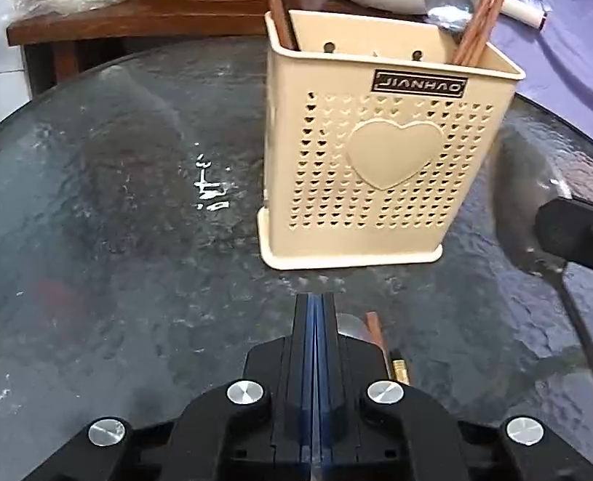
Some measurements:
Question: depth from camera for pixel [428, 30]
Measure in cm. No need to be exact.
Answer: Maybe 26 cm.

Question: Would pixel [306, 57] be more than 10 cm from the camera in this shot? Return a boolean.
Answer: true

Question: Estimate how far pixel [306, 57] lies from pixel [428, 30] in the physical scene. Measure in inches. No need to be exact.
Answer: They're about 5 in apart.

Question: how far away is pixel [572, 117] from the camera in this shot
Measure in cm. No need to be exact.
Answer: 70 cm, roughly.

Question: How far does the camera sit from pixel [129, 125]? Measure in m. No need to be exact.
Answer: About 0.41 m.

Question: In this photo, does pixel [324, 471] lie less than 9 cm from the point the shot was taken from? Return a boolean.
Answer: true

